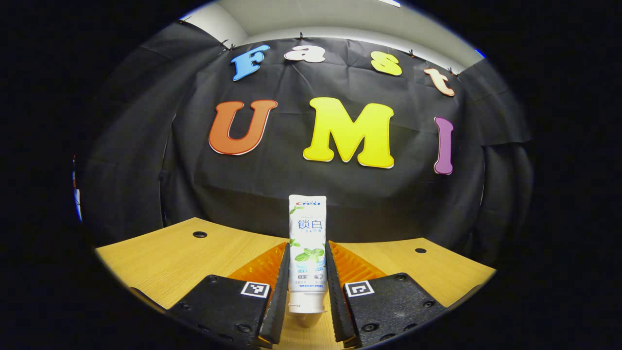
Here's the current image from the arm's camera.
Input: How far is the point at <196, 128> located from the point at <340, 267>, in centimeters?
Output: I get 79 centimeters.
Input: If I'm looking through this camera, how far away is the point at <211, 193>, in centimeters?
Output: 55 centimeters, roughly.
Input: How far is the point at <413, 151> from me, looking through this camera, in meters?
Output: 0.53 meters, roughly.
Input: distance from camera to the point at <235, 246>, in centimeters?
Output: Maybe 42 centimeters.
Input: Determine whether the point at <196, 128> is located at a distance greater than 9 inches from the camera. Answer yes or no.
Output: Yes
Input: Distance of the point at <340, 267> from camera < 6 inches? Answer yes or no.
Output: Yes
